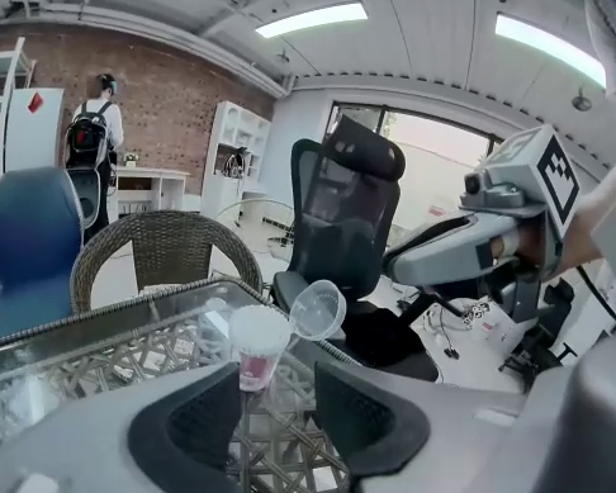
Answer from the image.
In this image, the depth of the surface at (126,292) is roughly 3.1 feet.
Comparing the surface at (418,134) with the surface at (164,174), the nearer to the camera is the surface at (164,174).
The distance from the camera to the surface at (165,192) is 7.5 feet.
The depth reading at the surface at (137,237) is 1.6 feet.
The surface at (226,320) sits 0.8 feet from the camera.
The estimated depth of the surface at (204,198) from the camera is 9.5 feet.
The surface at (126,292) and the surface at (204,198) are 7.5 feet apart.
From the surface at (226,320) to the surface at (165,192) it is 9.7 feet.
